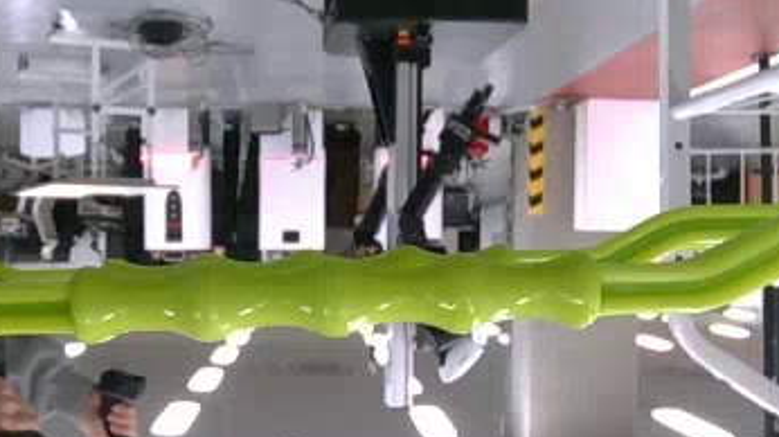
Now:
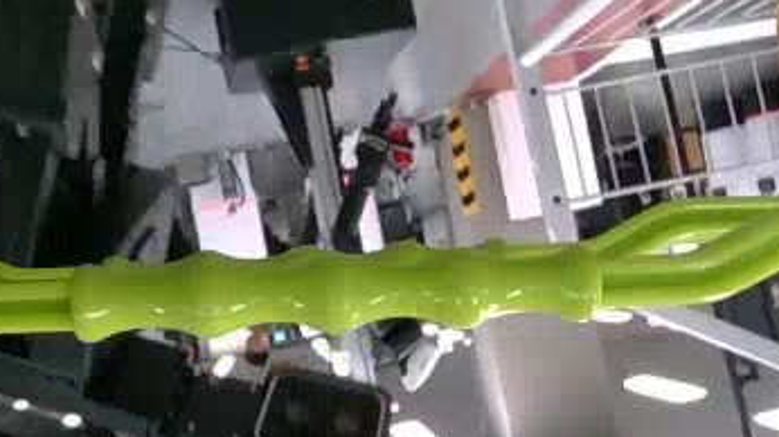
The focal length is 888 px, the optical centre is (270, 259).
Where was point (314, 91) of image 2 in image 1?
[409, 67]
